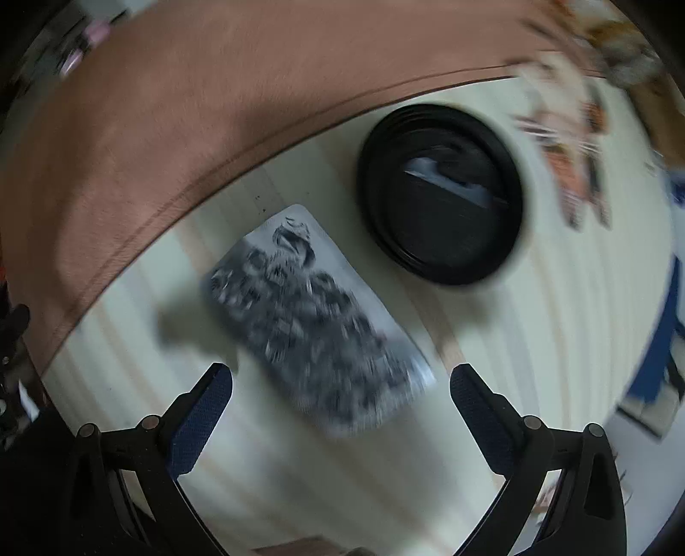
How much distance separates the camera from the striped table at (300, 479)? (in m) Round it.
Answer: 0.14m
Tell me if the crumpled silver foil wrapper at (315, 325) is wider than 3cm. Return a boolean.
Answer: True
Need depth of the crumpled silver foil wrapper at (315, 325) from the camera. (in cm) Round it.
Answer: 13cm
